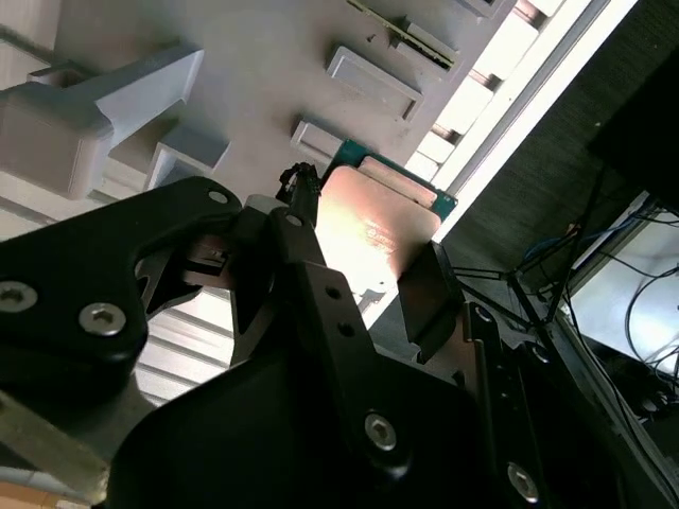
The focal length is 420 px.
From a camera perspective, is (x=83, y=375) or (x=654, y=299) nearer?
(x=83, y=375)

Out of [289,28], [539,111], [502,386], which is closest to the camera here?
[502,386]

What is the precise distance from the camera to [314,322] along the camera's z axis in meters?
0.080

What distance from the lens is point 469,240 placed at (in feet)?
4.222

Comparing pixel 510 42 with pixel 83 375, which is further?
pixel 510 42

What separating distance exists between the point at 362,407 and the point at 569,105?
121.7 centimetres

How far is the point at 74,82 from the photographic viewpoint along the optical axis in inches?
9.46

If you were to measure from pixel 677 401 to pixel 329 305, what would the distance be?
6.774ft

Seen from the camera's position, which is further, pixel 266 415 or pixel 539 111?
pixel 539 111

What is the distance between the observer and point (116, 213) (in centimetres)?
8.6

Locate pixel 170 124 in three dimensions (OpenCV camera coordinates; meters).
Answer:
(-0.106, -0.080, 0.265)

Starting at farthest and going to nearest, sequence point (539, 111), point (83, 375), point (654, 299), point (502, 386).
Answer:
point (654, 299) → point (539, 111) → point (502, 386) → point (83, 375)

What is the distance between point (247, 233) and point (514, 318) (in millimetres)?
1058

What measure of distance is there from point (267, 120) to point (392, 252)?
0.496 ft

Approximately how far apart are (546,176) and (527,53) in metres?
1.039

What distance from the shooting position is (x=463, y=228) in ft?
4.141

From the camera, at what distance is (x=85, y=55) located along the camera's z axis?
0.244m

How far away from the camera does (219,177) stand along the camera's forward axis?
28.5 centimetres

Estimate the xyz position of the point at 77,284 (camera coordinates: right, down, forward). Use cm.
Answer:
(-4.2, 0.5, 6.8)

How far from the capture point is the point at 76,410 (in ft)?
0.201

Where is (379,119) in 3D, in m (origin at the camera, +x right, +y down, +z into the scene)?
(0.026, -0.082, 0.261)

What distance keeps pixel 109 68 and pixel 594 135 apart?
119.9 cm

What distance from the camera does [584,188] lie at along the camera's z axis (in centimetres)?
119.2
